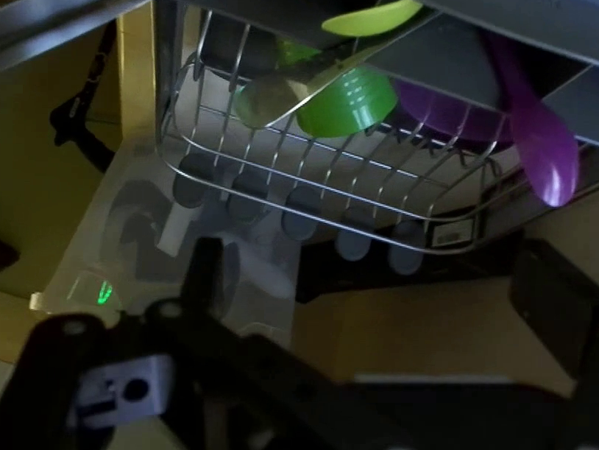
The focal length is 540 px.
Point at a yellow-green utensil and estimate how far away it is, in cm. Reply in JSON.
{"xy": [373, 18], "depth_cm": 22.3}
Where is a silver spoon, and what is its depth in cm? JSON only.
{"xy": [270, 100], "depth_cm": 27.7}
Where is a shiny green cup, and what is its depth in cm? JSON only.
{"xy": [356, 106], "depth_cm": 35.1}
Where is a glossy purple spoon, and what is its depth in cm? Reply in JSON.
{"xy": [547, 145], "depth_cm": 25.0}
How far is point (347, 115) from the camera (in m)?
0.353
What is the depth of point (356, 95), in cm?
34.8
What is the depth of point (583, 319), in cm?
12.6
